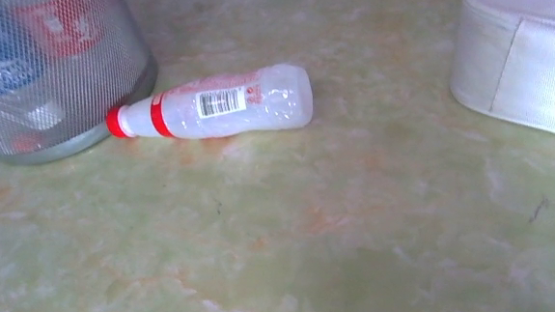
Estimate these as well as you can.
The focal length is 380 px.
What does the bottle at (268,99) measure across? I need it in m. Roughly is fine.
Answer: It's about 0.05 meters across.
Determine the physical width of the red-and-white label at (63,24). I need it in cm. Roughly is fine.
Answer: roughly 5 centimeters
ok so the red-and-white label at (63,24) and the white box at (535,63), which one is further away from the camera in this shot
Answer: The farther one is the red-and-white label.
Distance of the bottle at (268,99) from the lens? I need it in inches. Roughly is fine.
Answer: Its depth is about 12 inches.
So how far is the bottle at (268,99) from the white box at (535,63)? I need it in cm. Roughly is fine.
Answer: It's about 20 centimeters.
